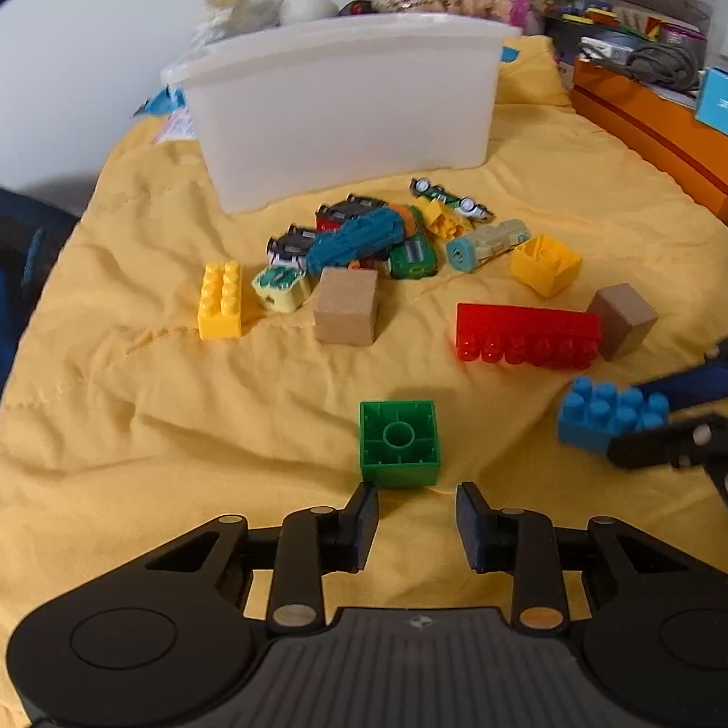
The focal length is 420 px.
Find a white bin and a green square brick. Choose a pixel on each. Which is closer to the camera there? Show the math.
White bin: pixel (338, 112), depth ≈ 24.8 cm
Green square brick: pixel (399, 442), depth ≈ 15.4 cm
Depths: 15.4 < 24.8
Answer: green square brick
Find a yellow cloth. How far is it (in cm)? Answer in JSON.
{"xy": [136, 448], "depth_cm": 16.8}
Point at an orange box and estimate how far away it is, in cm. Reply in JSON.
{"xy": [668, 134], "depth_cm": 32.0}
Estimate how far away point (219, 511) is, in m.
0.155
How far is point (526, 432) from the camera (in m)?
0.184
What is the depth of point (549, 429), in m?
0.186
